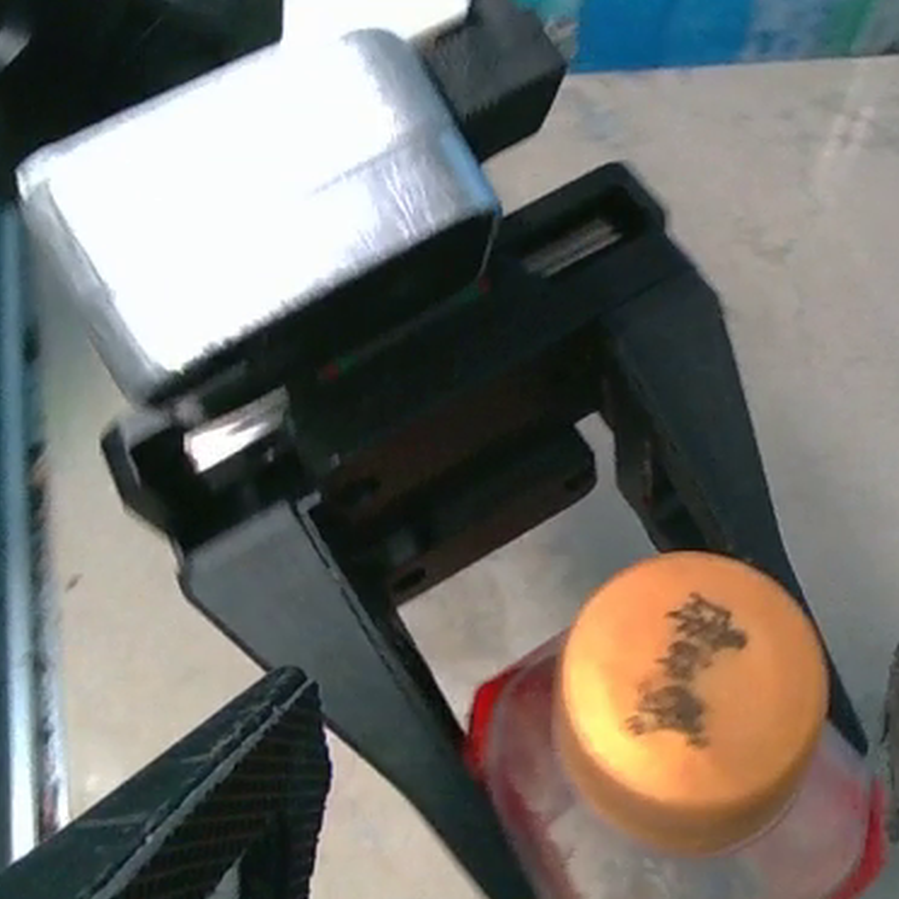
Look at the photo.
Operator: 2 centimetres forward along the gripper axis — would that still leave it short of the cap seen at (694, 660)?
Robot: No.
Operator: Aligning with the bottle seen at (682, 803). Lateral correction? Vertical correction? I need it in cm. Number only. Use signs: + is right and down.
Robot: (0.8, 1.1)
